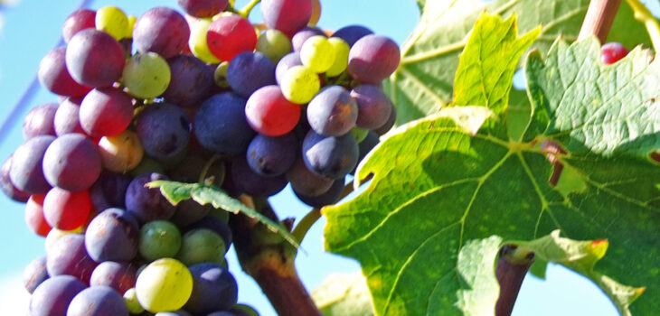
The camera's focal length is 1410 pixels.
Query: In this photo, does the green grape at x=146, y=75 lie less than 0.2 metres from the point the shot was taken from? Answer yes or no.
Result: no
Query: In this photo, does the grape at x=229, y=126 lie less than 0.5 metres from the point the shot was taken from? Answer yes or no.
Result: yes
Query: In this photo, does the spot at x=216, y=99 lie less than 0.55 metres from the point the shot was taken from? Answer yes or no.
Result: yes
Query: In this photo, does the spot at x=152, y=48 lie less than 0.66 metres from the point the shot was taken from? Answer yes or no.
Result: yes
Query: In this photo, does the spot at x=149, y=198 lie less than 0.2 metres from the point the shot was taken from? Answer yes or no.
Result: no
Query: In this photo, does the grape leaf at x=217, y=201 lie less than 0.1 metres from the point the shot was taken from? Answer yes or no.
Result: no
